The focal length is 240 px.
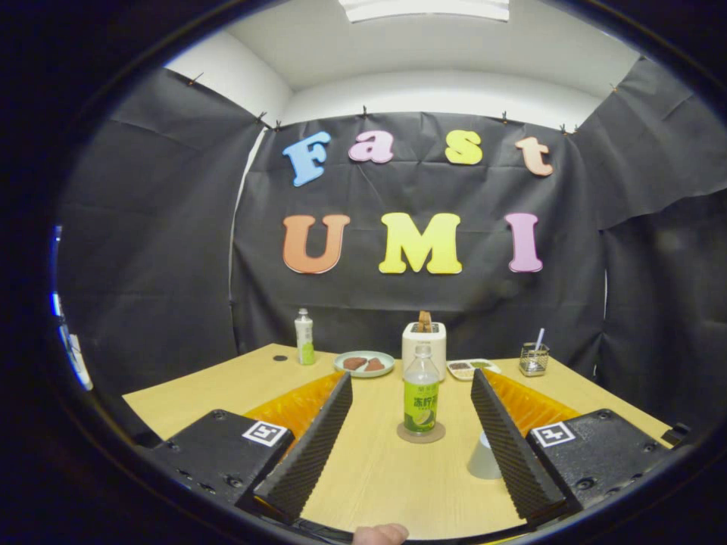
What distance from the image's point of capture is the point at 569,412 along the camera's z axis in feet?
0.20

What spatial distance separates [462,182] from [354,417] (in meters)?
1.03

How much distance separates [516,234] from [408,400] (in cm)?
88.0

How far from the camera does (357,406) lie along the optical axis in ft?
1.57

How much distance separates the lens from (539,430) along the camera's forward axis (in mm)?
52

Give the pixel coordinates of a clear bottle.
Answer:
[421, 395]

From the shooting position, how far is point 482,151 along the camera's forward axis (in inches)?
35.40

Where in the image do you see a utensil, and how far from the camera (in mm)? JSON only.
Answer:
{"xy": [534, 359], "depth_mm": 544}

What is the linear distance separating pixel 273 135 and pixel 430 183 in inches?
38.13

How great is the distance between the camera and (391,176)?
0.98m

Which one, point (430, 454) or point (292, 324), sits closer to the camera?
point (430, 454)

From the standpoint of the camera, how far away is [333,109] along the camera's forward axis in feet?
3.54

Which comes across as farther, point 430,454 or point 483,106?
point 483,106

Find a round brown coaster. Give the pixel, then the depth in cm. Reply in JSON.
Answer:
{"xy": [421, 434], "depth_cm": 33.9}

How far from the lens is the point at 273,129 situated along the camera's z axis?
1.11m

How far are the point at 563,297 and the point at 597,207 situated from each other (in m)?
0.58

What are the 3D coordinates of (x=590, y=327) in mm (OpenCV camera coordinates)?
(1009, 294, 718)

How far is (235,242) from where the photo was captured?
1034mm

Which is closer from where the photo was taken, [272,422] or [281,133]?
[272,422]

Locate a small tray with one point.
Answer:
[471, 369]

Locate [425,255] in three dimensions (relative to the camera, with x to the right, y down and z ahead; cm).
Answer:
(24.7, -7.9, 94.9)

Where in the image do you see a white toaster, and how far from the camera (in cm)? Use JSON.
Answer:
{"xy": [423, 339], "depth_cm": 60.6}

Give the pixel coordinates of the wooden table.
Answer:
(387, 485)
